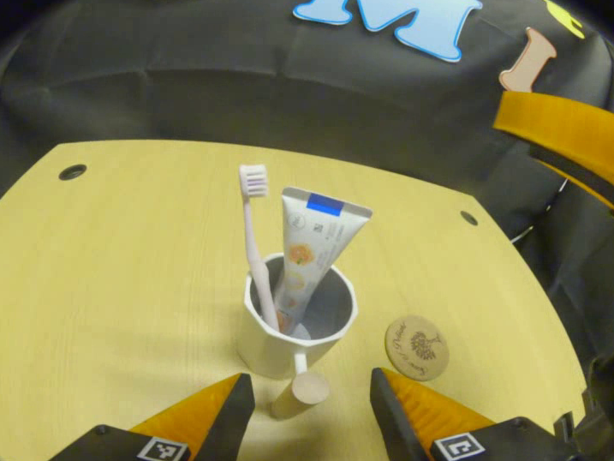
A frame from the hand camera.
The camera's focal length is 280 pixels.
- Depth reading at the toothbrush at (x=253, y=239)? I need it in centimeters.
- About 17.3cm
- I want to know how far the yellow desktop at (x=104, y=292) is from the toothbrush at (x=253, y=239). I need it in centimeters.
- About 21.5cm
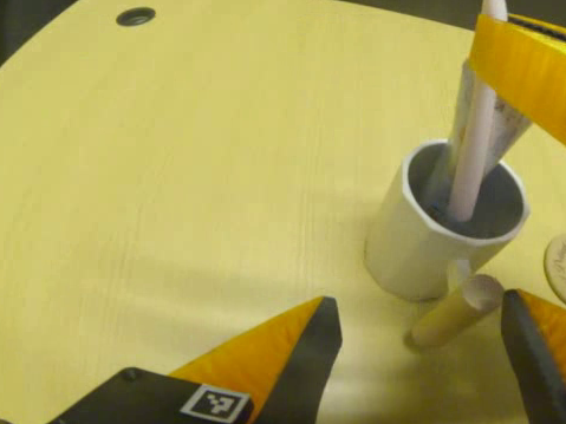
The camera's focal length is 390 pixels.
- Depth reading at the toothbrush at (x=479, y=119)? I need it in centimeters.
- About 14.4cm
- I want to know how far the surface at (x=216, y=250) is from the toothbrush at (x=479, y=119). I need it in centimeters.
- About 22.1cm
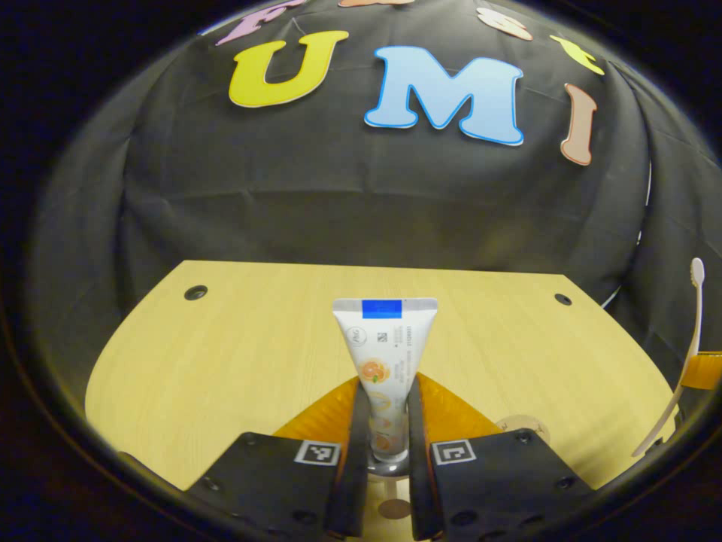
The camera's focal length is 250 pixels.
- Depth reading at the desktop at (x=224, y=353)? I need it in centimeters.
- About 30.1cm
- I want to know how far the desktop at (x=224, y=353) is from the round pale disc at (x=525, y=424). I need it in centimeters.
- About 43.9cm
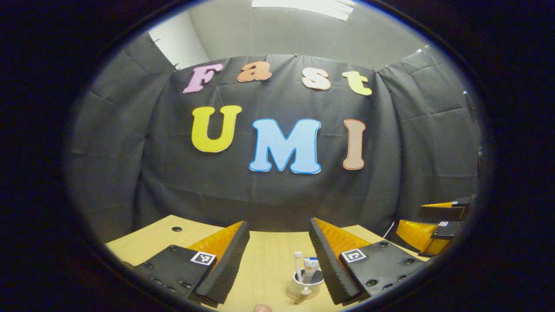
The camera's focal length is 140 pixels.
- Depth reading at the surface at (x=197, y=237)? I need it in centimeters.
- About 48.4cm
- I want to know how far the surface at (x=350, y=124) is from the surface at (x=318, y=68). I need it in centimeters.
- About 47.8cm
